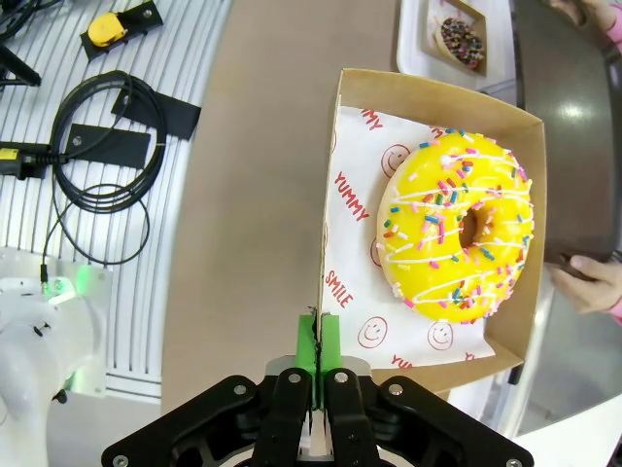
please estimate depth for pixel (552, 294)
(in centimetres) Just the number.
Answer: 37.7
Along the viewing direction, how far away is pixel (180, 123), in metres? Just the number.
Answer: 0.531
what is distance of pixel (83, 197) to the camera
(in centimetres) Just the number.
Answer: 49.2
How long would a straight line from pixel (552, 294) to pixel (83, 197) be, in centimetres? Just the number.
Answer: 71.5
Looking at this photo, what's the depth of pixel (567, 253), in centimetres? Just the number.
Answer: 33.5
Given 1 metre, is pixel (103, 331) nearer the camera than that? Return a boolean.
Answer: True
